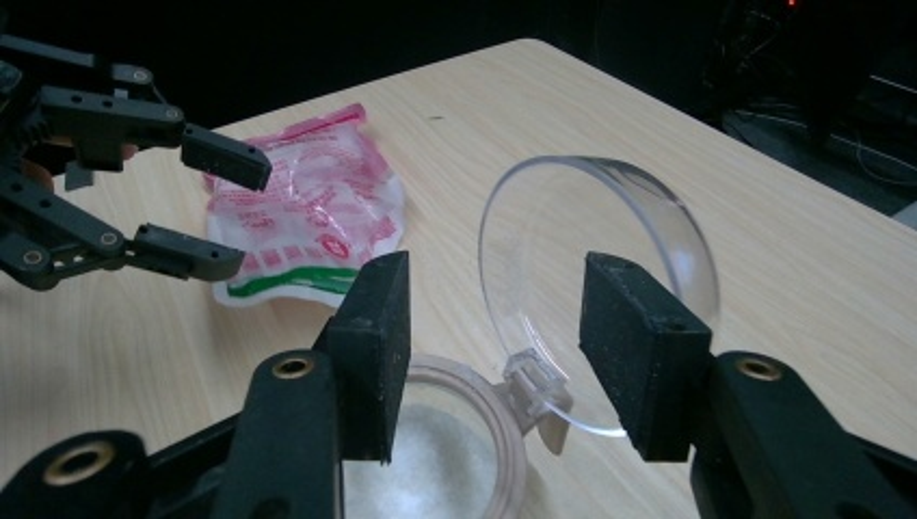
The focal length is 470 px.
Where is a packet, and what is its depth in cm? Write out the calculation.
Position in the image: (310, 228)
Opposite edges: (209, 211), (404, 202)
Span in the image = √((404 - 209)² + (211 - 202)²) = 195 px
True span ≈ 13.9 cm
Distance = focal length × true span / span in the image = 470 × 13.9 / 195 = 33.5 cm
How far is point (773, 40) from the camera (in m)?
1.603
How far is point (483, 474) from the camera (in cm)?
17.4
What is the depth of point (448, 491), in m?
0.175
